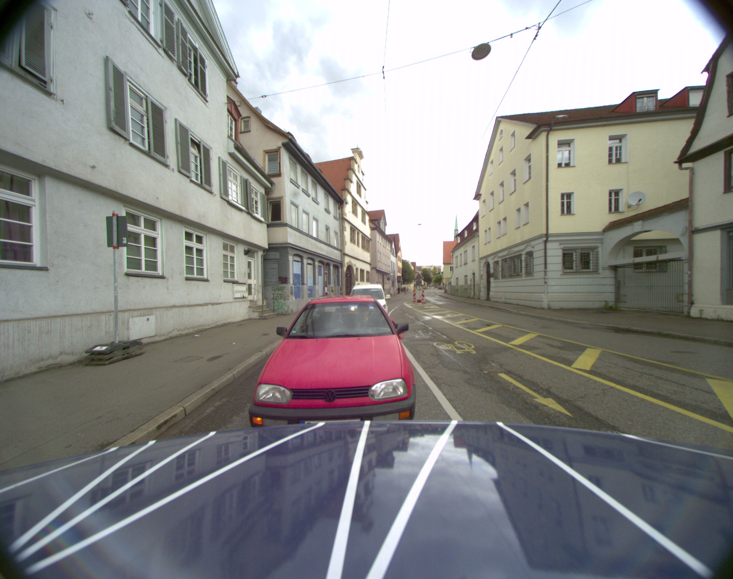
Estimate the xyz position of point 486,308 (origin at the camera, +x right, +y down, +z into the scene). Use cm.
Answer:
(875, 120, 1894)

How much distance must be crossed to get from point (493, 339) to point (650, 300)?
14238 mm

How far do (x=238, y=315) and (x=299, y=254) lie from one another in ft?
18.5

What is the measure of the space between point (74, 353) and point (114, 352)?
63cm

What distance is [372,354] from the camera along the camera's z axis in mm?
3062

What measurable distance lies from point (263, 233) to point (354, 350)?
1202cm

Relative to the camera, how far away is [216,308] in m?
9.55

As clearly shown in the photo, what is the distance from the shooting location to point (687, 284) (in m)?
10.8

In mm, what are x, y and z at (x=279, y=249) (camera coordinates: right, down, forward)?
(-4837, -2339, 14148)

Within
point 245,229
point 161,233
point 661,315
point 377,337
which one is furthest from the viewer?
point 661,315

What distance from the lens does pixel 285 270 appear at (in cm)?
1416

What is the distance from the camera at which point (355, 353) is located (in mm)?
3060

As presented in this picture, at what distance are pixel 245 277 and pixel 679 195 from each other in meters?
23.6

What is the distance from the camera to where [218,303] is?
973 cm

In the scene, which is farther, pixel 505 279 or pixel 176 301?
pixel 505 279

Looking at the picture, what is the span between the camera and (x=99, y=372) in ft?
15.8

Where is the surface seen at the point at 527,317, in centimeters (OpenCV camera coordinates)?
(871, 134, 1402)

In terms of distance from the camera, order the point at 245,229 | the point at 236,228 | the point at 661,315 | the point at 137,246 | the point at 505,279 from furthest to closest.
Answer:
the point at 505,279
the point at 661,315
the point at 245,229
the point at 236,228
the point at 137,246

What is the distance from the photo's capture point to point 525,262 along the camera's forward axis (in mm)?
17849

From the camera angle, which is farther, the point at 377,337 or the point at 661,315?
the point at 661,315

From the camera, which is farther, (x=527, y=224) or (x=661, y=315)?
(x=527, y=224)

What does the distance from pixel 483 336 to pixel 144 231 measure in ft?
33.8

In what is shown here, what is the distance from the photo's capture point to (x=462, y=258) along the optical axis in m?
36.5
